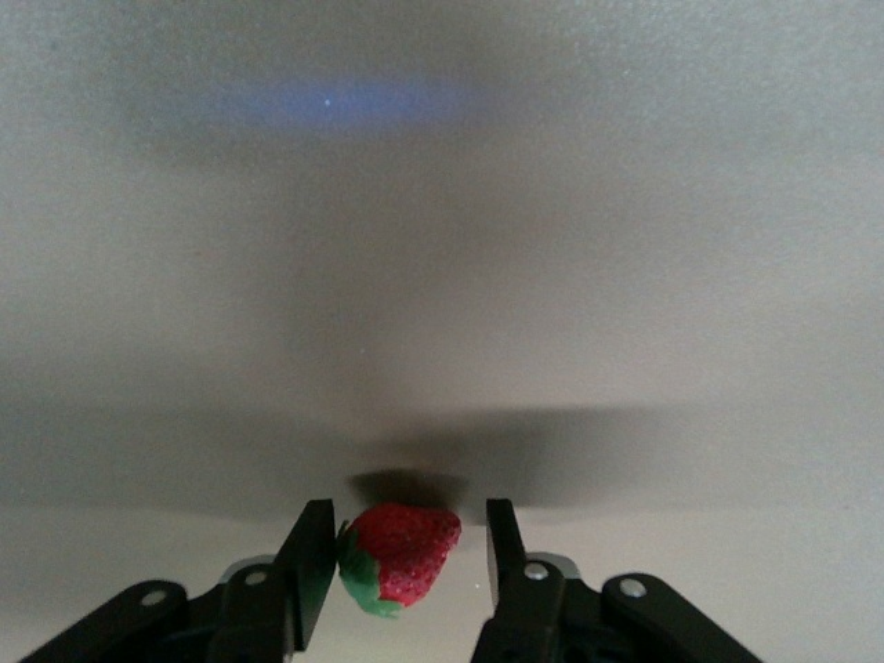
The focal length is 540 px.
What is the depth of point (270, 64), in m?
0.106
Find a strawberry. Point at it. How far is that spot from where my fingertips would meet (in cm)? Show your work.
Where the fingertips would meet: pixel (410, 528), depth ≈ 16.4 cm
Strawberry: pixel (394, 549), depth ≈ 14.7 cm
Ahead = object depth − fingertip depth = 14.7 − 16.4 = -1.7 cm
Right of the fingertips ≈ -0.3 cm
Down from the fingertips ≈ 0.0 cm
Distance = √(ahead² + right² + down²) = √((-1.7)² + (-0.3)² + 0.0²) = 1.7 cm
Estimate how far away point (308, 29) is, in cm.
10.3
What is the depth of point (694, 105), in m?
0.108
